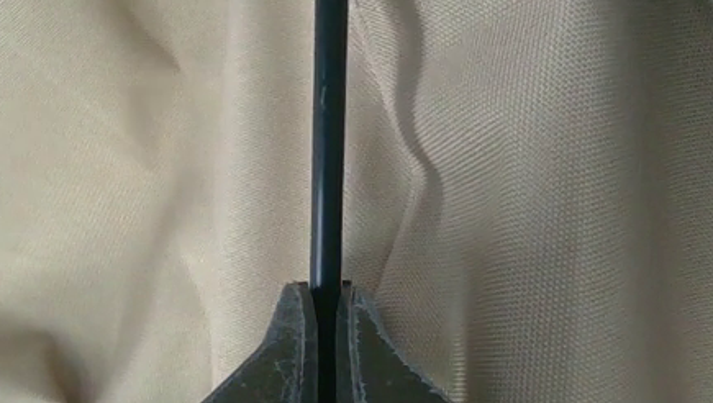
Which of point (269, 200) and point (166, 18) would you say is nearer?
point (269, 200)

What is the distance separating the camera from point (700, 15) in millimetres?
136

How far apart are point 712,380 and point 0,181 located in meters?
0.198

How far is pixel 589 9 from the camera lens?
0.128 m

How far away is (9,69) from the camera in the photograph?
0.200 metres

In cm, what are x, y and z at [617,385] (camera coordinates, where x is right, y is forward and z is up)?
(5.0, 13.5, -3.5)

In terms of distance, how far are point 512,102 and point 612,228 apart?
1.16 inches

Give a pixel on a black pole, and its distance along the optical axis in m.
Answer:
(326, 118), 0.128 m

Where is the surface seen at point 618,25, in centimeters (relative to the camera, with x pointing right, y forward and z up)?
(4.8, 13.0, 3.2)

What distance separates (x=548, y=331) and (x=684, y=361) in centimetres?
3.0

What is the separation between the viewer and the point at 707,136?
13.6 cm

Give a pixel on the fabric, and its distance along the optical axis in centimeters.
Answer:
(566,118), 12.9 centimeters

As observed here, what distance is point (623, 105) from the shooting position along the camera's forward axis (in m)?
0.131

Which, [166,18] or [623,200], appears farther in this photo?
[166,18]

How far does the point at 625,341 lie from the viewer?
0.134 metres

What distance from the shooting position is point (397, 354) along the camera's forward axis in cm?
10.2

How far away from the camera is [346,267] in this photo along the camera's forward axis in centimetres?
14.0

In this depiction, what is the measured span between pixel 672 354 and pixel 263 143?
3.74 inches

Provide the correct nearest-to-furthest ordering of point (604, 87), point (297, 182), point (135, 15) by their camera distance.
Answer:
point (604, 87) → point (297, 182) → point (135, 15)
